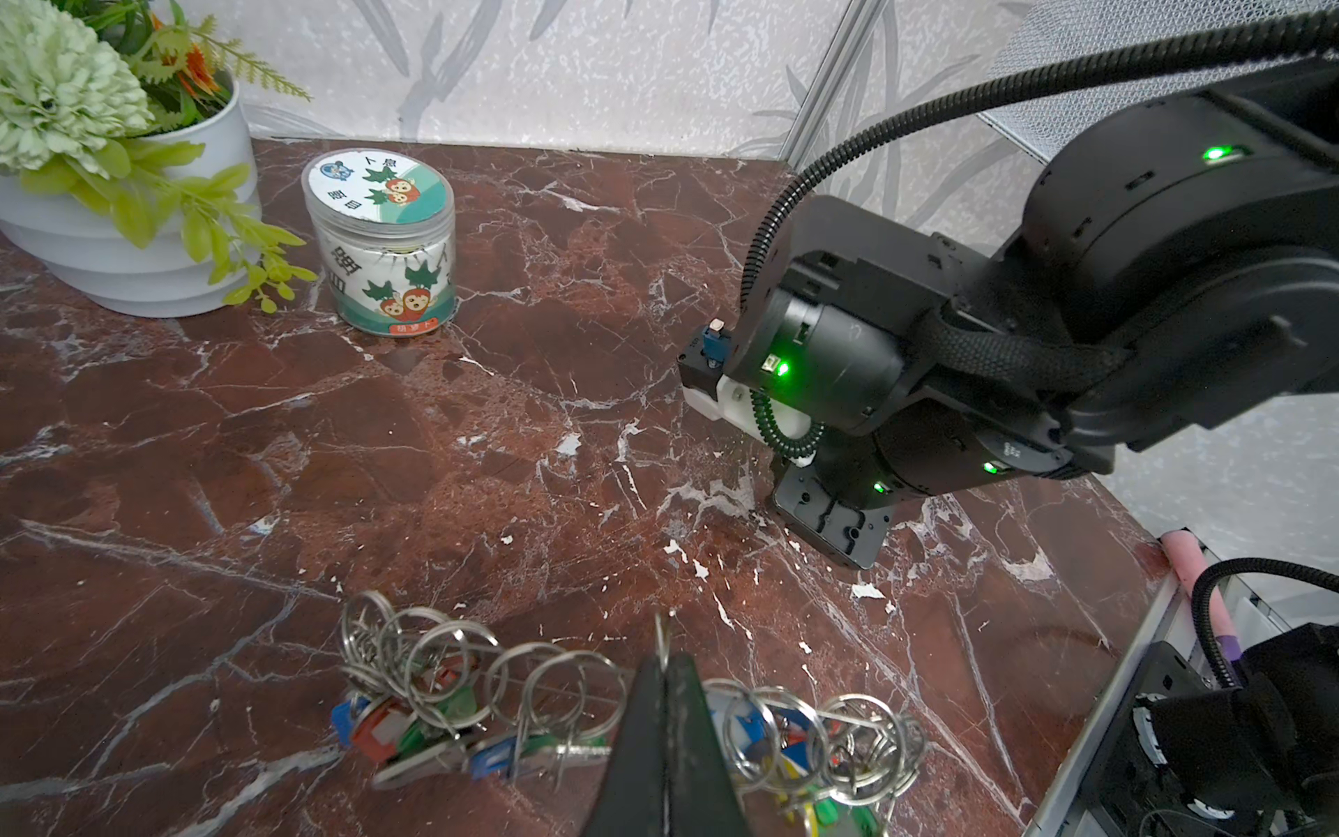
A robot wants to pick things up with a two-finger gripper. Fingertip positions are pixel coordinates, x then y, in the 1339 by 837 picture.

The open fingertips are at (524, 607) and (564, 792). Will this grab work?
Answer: Yes

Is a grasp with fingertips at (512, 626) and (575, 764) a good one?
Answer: Yes

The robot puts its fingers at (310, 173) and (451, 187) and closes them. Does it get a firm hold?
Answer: No

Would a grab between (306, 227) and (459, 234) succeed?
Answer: Yes

